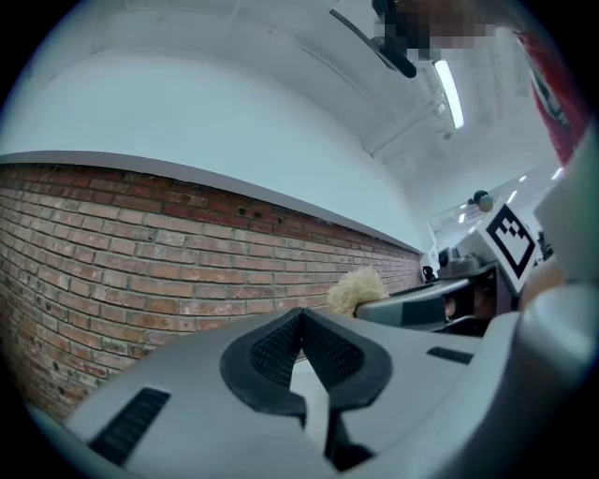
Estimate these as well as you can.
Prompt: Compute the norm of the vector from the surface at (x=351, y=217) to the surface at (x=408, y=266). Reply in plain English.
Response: ~1.65 m

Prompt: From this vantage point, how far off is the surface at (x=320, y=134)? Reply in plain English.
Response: Looks like 1.10 m.

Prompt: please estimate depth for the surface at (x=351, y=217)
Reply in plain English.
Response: Somewhere near 0.89 m.

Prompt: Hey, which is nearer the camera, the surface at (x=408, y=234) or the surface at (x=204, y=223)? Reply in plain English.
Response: The surface at (x=204, y=223) is nearer.

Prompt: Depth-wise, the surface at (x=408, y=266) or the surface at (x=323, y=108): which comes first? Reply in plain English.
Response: I'd say the surface at (x=323, y=108).

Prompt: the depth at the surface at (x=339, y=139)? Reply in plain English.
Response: Roughly 1.32 m from the viewpoint.

